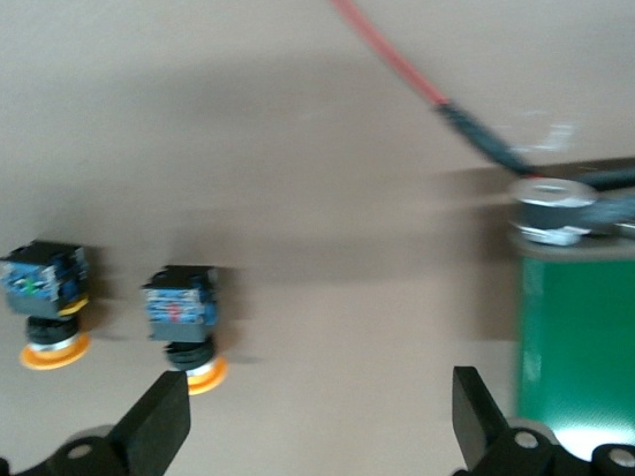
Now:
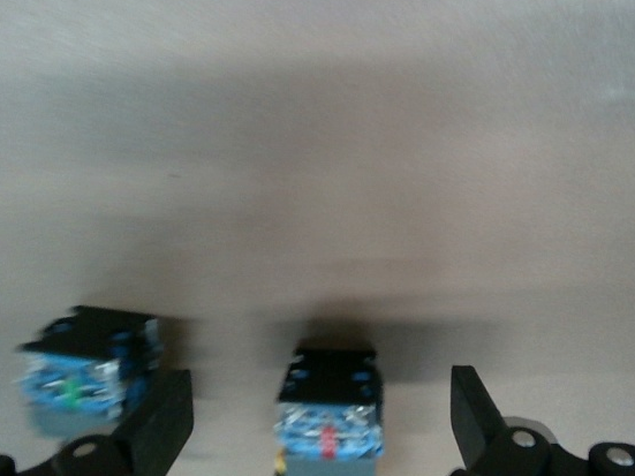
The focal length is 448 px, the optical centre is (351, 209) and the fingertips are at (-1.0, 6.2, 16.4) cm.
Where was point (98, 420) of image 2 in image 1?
[45, 302]
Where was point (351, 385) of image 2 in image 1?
[187, 280]
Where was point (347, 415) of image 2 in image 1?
[182, 295]
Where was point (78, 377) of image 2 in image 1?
[33, 277]
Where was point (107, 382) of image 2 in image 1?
[49, 279]
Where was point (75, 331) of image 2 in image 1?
[31, 253]
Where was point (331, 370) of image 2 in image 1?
[180, 274]
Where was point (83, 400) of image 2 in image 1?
[36, 291]
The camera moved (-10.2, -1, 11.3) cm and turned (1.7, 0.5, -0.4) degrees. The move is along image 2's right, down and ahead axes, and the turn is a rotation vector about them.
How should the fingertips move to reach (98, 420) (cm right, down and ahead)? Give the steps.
Match in image 1: (45, 302)
Lens distortion: small
Corrected for the turn = (45, 302) rotated by (-1.7, -0.5, 0.4) degrees = (36, 314)
Disparity in y = 314 − 420 = -106 px
Pixels from centre = 314 − 209 = 105 px
Depth = (focal length × move down − pixels from centre × move ahead) ÷ disparity = (448 × (-1) − 105 × 11.3) ÷ (-106) = (-448 − 1186.5) ÷ (-106) = -1634.5 ÷ (-106) = 15.4 cm
Right of the camera ≈ -8.8 cm
Down from the camera ≈ 7.4 cm
From the fingertips = (right, down, depth) − fingertips = (-8.8, 7.4, 15.4) − (-1.0, 6.2, 16.4) = (-7.8, 1.2, -1.0) cm
Would closing now pinch that exact spot? no
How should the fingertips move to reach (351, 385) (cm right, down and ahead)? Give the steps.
Match in image 1: (187, 280)
Lens distortion: small
Corrected for the turn = (187, 280) rotated by (-1.7, -0.5, 0.4) degrees = (181, 293)
Disparity in x = 181 − 351 = -170 px
Pixels from centre = 181 − 351 = -170 px
Depth = (focal length × move right − pixels from centre × move ahead) ÷ disparity = (448 × (-10.2) − (-170) × 11.3) ÷ (-170) = (-4569.6 − (-1921)) ÷ (-170) = -2648.6 ÷ (-170) = 15.6 cm
Right of the camera = (x − centre x) × depth ÷ focal length = (351 − 351) × 15.6 ÷ 448 = 0.0 cm
Down from the camera = (y − centre y) × depth ÷ focal length = (385 − 209) × 15.6 ÷ 448 = 6.1 cm
From the fingertips = (right, down, depth) − fingertips = (0.0, 6.1, 15.6) − (-1.0, 6.2, 16.4) = (1.0, -0.1, -0.8) cm
Would closing now pinch that exact spot? yes
